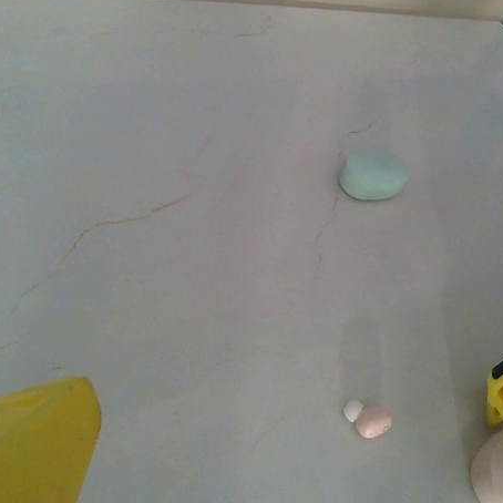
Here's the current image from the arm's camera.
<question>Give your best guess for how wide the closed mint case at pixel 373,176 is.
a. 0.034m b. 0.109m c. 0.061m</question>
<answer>c. 0.061m</answer>
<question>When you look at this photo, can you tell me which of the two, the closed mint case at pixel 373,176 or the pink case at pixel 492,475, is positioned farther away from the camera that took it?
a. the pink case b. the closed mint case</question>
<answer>b. the closed mint case</answer>
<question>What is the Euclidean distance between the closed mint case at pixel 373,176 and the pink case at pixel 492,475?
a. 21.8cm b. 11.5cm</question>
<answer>a. 21.8cm</answer>
